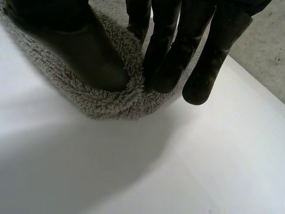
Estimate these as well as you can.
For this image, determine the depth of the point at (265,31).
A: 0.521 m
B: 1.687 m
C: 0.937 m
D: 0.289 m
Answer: A
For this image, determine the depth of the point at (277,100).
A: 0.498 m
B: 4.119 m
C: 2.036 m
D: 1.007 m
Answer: A
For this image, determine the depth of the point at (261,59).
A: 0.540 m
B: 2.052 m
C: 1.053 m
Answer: A
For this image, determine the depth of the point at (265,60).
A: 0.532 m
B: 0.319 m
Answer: A
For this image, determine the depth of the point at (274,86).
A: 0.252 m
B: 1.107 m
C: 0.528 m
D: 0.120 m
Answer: C
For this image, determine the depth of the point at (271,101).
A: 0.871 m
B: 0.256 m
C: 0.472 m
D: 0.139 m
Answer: C
